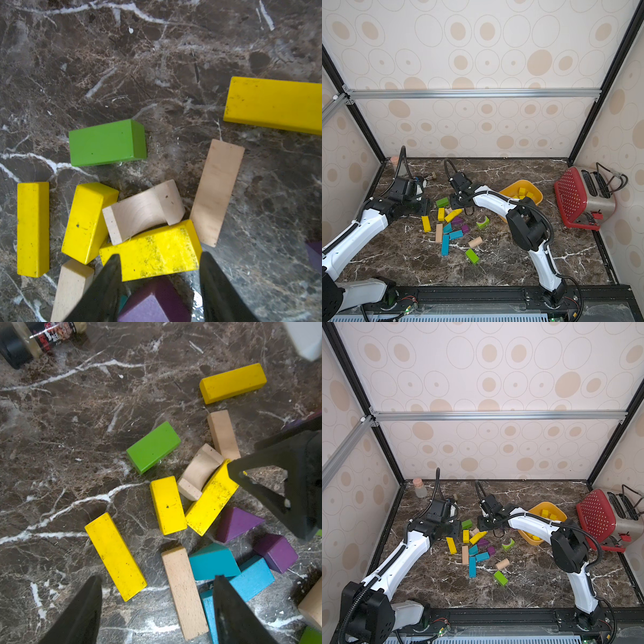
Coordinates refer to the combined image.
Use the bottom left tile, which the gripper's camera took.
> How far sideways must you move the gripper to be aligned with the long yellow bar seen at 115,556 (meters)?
left by 0.046
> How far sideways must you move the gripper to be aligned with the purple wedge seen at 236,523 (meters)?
right by 0.091
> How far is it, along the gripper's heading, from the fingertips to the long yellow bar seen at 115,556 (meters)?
0.097
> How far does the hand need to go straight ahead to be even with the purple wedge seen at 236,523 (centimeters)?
11.7
